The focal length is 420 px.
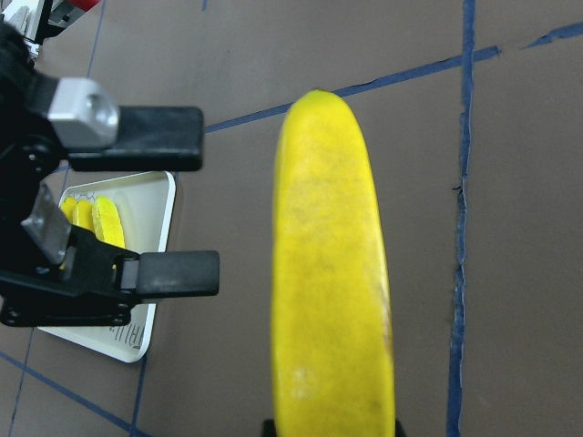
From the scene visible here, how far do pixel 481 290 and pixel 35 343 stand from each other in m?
0.80

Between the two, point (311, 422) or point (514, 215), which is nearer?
point (311, 422)

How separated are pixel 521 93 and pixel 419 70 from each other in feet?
0.30

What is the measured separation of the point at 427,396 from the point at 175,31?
0.65m

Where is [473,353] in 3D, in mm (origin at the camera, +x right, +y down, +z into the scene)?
(128, 97, 299)

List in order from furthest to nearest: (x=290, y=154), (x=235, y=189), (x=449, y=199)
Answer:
(x=235, y=189), (x=449, y=199), (x=290, y=154)

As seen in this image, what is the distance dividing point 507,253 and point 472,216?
3.8 cm

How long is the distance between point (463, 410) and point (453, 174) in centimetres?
17.5

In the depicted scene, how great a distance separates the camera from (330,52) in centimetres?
45.3

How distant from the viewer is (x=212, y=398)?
455 mm

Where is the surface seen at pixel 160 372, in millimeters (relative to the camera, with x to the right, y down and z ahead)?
(-163, 193, 522)

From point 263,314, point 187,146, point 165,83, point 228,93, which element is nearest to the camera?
point 187,146

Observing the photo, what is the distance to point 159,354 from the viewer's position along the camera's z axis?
531 millimetres

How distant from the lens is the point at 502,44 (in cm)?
33.3

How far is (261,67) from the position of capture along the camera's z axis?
0.52 m

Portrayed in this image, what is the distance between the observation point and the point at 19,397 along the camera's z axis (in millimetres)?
778

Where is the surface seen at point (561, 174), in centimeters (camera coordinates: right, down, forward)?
(18.4, -2.9, 28.7)

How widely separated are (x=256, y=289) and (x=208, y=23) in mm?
418

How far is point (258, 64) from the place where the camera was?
0.53m

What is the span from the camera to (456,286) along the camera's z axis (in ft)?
1.04

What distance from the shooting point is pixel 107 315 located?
0.796 feet

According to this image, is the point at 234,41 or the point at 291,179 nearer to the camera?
the point at 291,179

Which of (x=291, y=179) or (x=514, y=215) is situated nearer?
(x=291, y=179)
